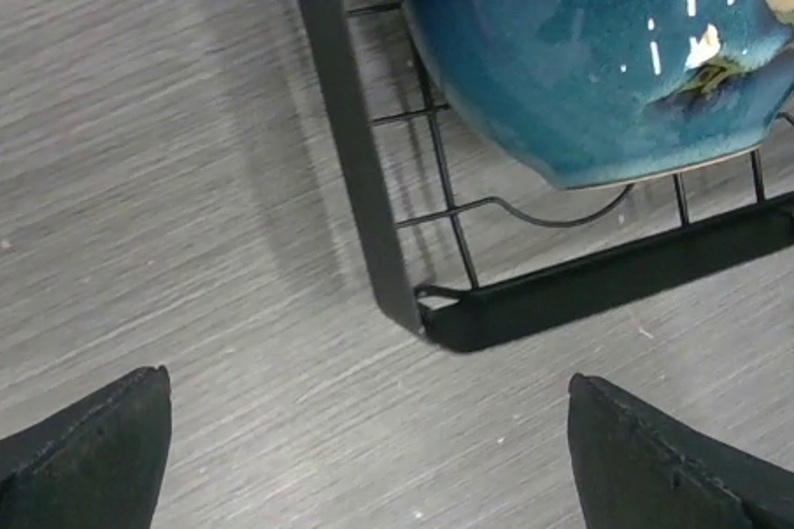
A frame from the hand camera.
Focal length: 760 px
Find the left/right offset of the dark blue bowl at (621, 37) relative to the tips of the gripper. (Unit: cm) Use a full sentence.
The lateral offset of the dark blue bowl at (621, 37) from the gripper fingertips is 5.6 cm to the right.
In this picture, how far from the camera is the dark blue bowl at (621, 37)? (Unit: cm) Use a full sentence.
From where the picture was taken, the dark blue bowl at (621, 37) is about 16.8 cm away.
